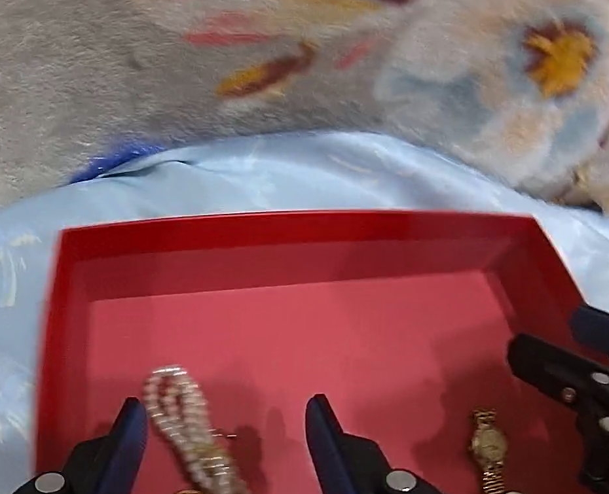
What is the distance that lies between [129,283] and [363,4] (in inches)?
7.21

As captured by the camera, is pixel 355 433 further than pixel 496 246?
No

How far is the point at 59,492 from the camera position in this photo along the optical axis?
57mm

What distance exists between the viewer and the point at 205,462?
130 mm

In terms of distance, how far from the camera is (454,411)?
0.563ft

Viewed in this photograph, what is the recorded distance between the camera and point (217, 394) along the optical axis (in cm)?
15.6

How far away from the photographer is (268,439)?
0.15 m

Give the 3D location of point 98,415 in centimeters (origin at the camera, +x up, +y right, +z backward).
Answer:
(-6.8, -8.2, -13.7)

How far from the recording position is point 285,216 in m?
0.17

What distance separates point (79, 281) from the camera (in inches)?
6.28

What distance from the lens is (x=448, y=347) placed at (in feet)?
0.64

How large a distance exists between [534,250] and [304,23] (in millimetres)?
176

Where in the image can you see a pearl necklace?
(202, 445)

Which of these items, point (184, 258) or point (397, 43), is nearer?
point (184, 258)

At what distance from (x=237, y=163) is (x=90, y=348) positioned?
0.421ft

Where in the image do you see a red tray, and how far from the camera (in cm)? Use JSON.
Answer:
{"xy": [289, 232], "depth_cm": 17.7}

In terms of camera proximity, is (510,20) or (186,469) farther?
(510,20)

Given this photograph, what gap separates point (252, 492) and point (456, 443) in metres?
0.10

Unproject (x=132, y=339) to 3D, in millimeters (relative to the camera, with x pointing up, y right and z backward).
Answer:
(-40, -76, -163)
